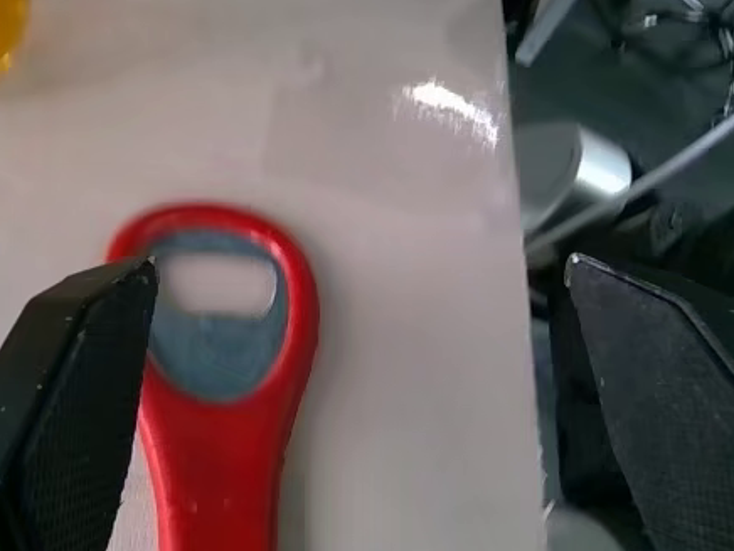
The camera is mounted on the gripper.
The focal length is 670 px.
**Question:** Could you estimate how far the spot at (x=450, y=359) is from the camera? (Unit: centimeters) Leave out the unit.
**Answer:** 17.1

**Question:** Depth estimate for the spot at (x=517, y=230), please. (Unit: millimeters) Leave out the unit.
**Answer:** 202

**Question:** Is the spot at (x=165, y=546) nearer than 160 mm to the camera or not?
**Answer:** Yep.

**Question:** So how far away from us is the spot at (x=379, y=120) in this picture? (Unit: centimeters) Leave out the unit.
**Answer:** 20.6

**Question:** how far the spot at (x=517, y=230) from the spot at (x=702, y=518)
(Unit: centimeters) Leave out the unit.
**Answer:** 13.4

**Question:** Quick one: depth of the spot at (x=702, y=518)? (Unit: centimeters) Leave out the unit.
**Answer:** 7.4

